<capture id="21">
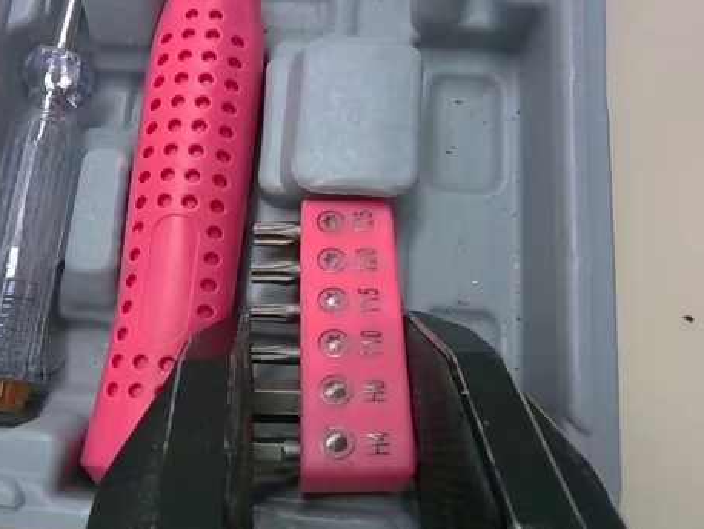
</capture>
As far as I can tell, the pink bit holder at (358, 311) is 3.8 inches from the camera.
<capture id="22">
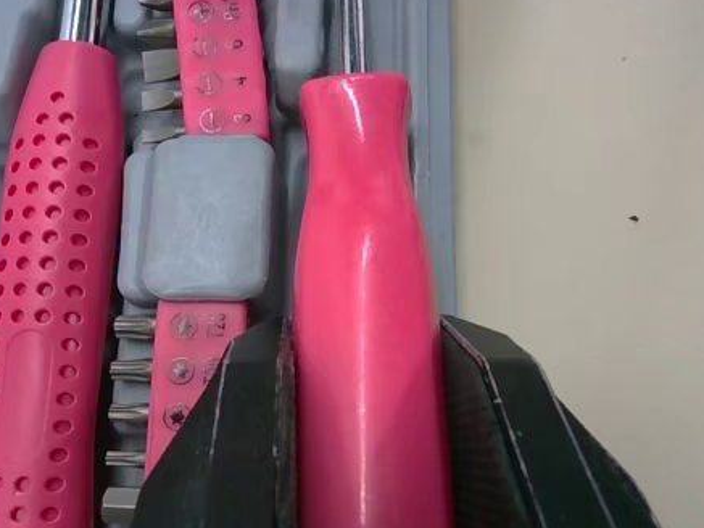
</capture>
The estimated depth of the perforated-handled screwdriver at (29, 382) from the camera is 3.8 inches.
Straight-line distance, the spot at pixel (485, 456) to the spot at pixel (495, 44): 3.6 inches.
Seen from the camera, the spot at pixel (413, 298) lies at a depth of 3.5 inches.
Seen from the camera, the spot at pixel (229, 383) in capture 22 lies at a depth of 2.9 inches.
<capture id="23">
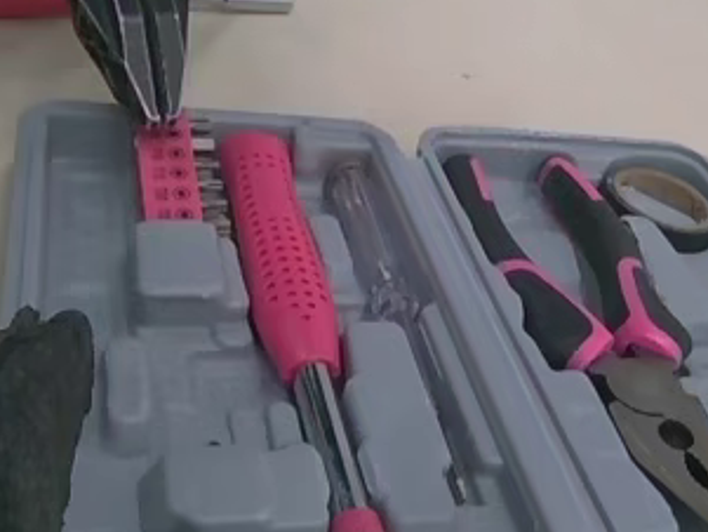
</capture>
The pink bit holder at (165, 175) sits 10.5 inches from the camera.
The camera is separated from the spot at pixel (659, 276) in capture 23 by 11.1 inches.
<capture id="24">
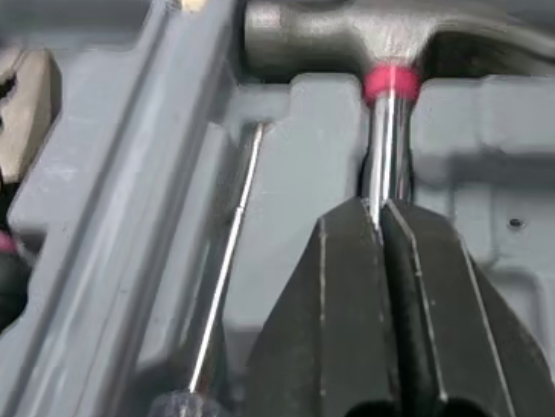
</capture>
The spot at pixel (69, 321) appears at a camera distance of 4.1 inches.
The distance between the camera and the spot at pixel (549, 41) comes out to 5.1 inches.
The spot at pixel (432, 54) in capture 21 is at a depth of 4.6 inches.
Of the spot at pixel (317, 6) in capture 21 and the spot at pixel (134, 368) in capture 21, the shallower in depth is the spot at pixel (134, 368) in capture 21.
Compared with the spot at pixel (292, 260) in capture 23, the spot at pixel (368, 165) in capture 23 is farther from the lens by 2.1 inches.
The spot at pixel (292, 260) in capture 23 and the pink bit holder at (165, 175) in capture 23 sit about 1.9 inches from each other.
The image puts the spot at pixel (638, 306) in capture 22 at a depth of 4.6 inches.
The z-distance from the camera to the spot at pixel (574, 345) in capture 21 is 3.7 inches.
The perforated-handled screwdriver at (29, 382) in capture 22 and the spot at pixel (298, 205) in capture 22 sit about 2.1 inches from each other.
